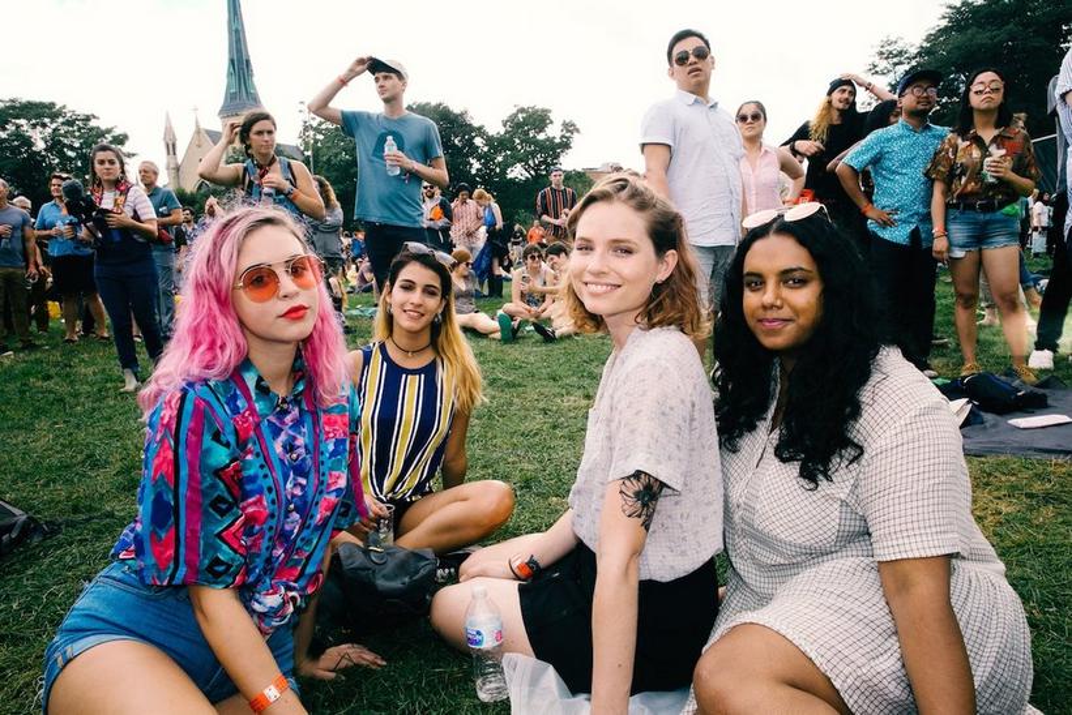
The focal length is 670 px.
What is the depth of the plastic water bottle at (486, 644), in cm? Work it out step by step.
Edges: (475, 586), (495, 703)
Physical size ≈ 39.5 cm
Size in pixels = √((495 - 475)² + (703 - 586)²) = 119 px
Depth = focal length · physical size / size in pixels = 670 · 39.5 / 119 = 222.4 cm
